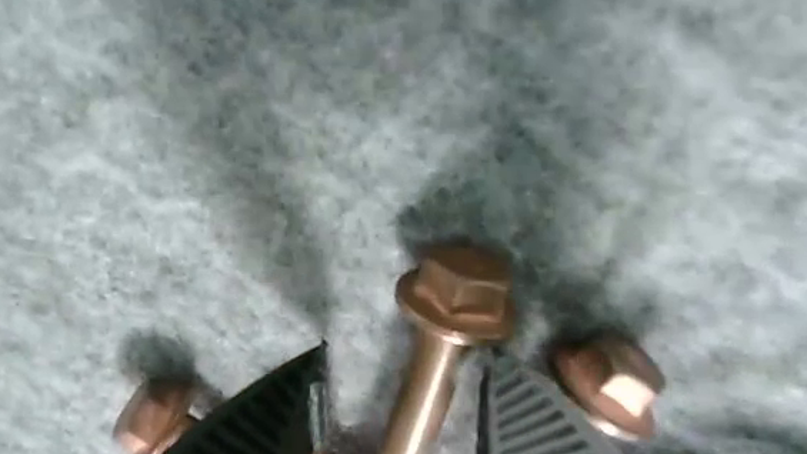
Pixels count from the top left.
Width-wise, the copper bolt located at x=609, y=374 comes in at 0.018 meters.
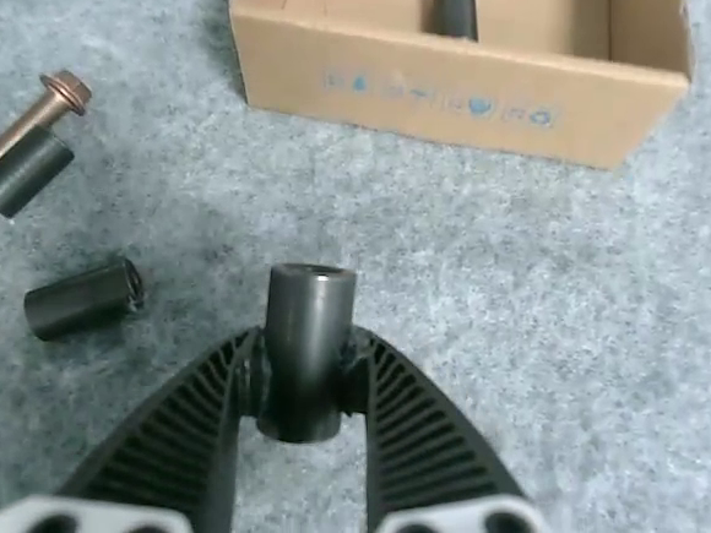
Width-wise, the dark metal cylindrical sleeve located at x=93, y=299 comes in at 0.018 meters.
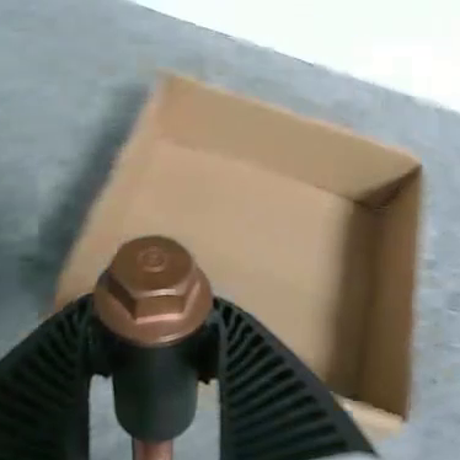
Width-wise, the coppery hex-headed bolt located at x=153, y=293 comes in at 0.021 meters.
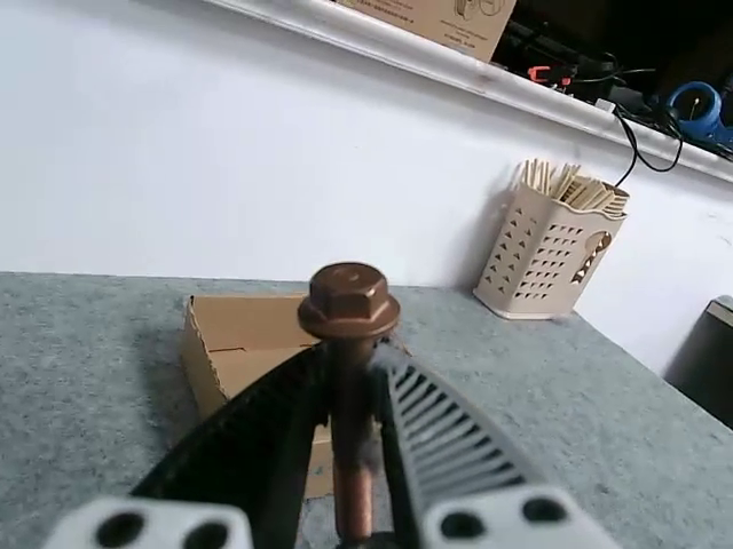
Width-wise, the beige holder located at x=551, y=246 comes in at 0.131 meters.
